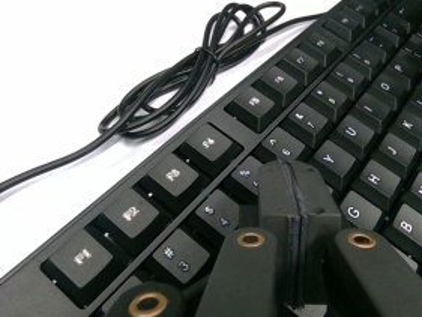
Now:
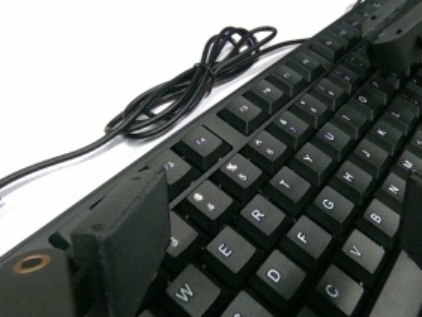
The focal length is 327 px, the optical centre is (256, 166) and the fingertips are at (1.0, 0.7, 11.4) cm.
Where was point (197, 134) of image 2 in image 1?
[203, 134]
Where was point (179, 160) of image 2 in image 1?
[184, 166]
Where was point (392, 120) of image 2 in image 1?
[418, 110]
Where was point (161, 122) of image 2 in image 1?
[162, 117]
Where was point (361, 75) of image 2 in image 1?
[382, 58]
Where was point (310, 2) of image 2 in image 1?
out of view
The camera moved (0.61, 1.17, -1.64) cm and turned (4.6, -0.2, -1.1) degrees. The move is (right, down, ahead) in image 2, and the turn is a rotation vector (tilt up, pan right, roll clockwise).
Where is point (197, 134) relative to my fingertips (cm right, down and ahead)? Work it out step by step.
Match in image 1: (203, 134)
Lens distortion: small
Corrected for the turn = (203, 134) rotated by (-4.6, 0.2, 1.1) degrees = (205, 159)
Disparity in y = 159 - 134 = 25 px
Pixels from centre = 159 - 166 = -7 px
Depth = (focal length * move down - pixels from centre * move ahead) / disparity = (327 * 1.17 - (-7) * (-1.64)) / 25 = (382.59 - 11.48) / 25 = 371.11 / 25 = 14.8 cm
Right of the camera = (x - centre x) * depth / focal length = (197 - 256) * 14.8 / 327 = -2.7 cm
Down from the camera = (y - centre y) * depth / focal length = (134 - 166) * 14.8 / 327 = -1.4 cm
From the fingertips = (right, down, depth) - fingertips = (-2.7, -1.4, 14.8) - (1.0, 0.7, 11.4) = (-3.7, -2.1, 3.4) cm
Is that point where the fingertips would close? no
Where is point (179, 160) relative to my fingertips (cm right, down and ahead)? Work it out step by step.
Match in image 1: (184, 166)
Lens distortion: small
Corrected for the turn = (184, 166) rotated by (-4.6, 0.2, 1.1) degrees = (185, 191)
Disparity in y = 191 - 160 = 31 px
Pixels from centre = 191 - 166 = 25 px
Depth = (focal length * move down - pixels from centre * move ahead) / disparity = (327 * 1.17 - 25 * (-1.64)) / 31 = (382.59 - (-41)) / 31 = 423.59 / 31 = 13.7 cm
Right of the camera = (x - centre x) * depth / focal length = (179 - 256) * 13.7 / 327 = -3.2 cm
Down from the camera = (y - centre y) * depth / focal length = (160 - 166) * 13.7 / 327 = -0.3 cm
From the fingertips = (right, down, depth) - fingertips = (-3.2, -0.3, 13.7) - (1.0, 0.7, 11.4) = (-4.2, -1.0, 2.3) cm
Is that point where the fingertips would close? no
